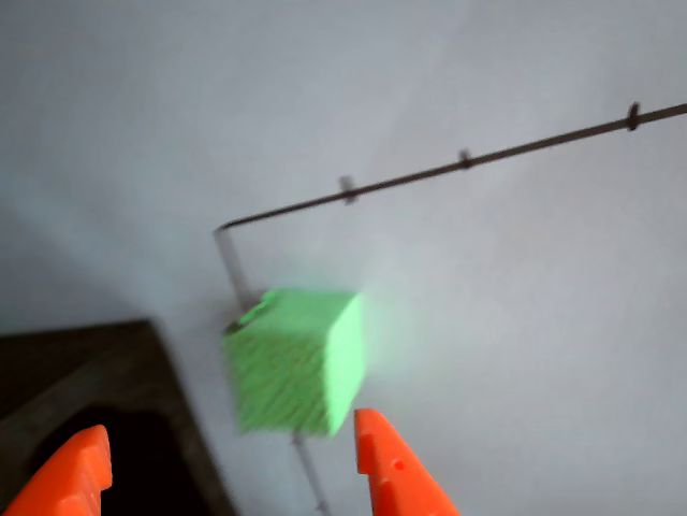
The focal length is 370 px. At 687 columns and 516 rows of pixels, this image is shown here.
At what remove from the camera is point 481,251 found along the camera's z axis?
0.385 ft

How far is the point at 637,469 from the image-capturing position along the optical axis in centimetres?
12.0

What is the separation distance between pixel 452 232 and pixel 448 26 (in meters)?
0.058

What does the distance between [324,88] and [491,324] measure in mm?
93

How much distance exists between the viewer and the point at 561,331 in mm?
117

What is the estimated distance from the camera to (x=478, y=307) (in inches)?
4.83

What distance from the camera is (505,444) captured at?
0.131 m

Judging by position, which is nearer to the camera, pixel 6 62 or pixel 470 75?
pixel 470 75

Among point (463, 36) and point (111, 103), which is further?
point (111, 103)

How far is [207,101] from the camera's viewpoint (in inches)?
5.13

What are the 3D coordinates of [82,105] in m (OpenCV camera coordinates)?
(-0.102, -0.062, 0.146)

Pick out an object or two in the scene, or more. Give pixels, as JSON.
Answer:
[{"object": "colored block", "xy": [296, 359]}]

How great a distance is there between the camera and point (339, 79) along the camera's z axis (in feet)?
0.380

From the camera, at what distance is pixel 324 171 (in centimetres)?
12.5

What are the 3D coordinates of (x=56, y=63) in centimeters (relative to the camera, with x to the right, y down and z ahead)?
(-11.2, -7.8, 14.4)
